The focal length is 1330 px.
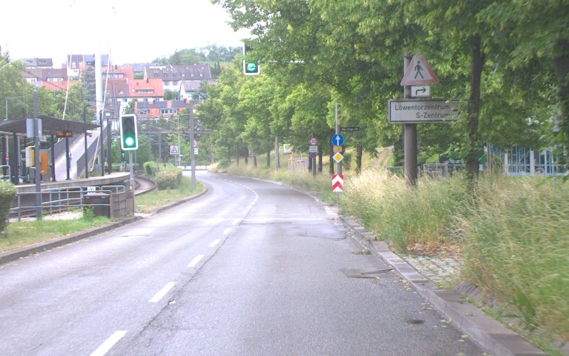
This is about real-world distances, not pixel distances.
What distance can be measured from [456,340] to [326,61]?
24714mm

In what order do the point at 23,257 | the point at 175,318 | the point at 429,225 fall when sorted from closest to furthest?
the point at 175,318
the point at 23,257
the point at 429,225

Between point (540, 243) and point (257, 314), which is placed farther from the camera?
point (257, 314)

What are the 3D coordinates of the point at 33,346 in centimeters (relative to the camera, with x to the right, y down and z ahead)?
(-224, 150, 1188)

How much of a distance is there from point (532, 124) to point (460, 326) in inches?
898

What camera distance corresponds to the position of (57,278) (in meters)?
19.4

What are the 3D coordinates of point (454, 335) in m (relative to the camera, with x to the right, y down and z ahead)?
(1.63, 1.51, 12.76)

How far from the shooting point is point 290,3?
34.9m

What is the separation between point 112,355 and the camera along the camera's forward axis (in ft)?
36.9

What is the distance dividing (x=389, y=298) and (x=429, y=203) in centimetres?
892

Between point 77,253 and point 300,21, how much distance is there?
12.2m

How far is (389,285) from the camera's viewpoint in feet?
60.2

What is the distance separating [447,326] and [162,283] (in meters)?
6.20

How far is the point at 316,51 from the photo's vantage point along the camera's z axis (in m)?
37.5

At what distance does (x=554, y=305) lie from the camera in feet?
35.3

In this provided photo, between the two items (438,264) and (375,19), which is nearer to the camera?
(438,264)

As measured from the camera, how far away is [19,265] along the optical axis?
73.0ft

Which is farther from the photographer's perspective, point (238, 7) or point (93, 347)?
point (238, 7)

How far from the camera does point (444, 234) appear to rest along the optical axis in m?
24.2

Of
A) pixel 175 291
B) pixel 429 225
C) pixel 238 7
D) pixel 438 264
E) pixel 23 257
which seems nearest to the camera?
pixel 175 291

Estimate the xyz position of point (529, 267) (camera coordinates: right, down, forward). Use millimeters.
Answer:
(2269, 821, 12267)

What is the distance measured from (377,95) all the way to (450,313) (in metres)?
23.0

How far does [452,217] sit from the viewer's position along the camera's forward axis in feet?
83.0
